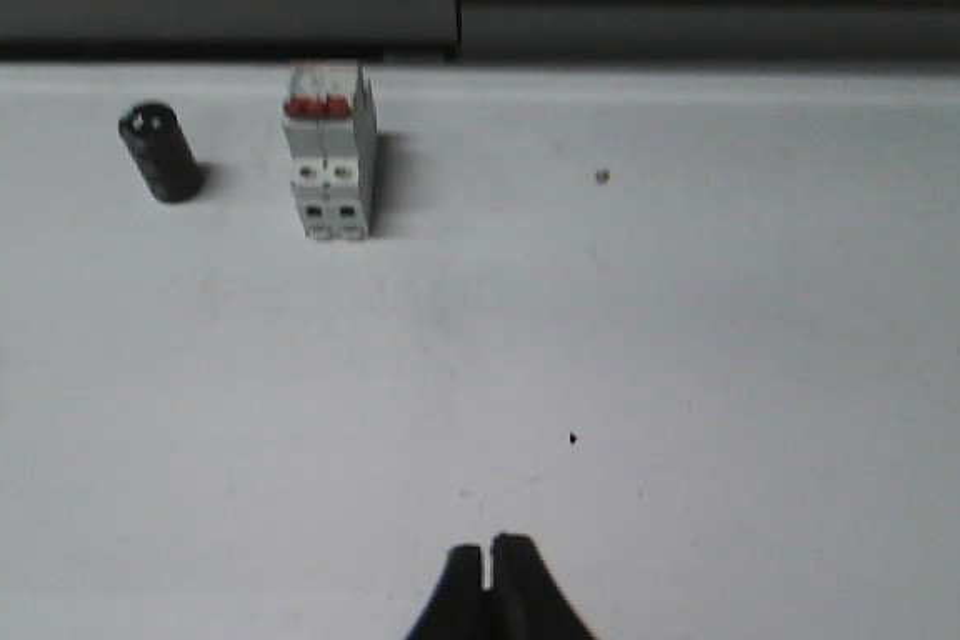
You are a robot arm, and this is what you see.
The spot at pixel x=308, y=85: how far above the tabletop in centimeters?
7.2
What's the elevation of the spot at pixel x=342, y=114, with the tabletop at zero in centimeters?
7.3
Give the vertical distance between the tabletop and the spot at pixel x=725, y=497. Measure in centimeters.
0.0
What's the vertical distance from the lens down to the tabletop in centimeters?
35.1
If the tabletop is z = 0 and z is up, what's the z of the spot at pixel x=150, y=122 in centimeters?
4.9
